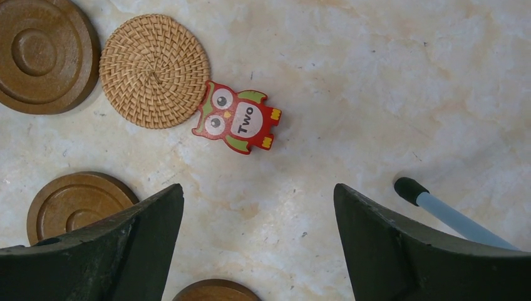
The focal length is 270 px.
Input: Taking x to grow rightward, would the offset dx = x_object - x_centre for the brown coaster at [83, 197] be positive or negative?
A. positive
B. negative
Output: B.
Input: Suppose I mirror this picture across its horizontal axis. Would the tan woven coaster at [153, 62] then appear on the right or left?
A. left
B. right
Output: A.
